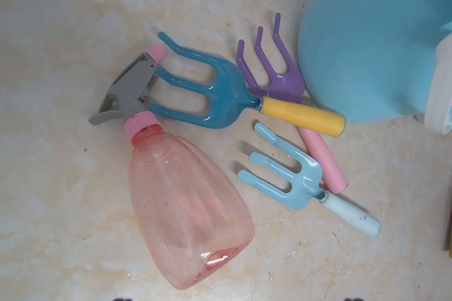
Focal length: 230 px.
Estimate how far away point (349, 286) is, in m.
0.321
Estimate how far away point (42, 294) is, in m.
0.195
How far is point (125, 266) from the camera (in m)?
0.219
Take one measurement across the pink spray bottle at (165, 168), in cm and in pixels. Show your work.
Physical size ≈ 17.3 cm
Edges: (118, 78), (218, 267)
Size in the image = √((218 - 118)² + (267 - 78)²) = 214 px
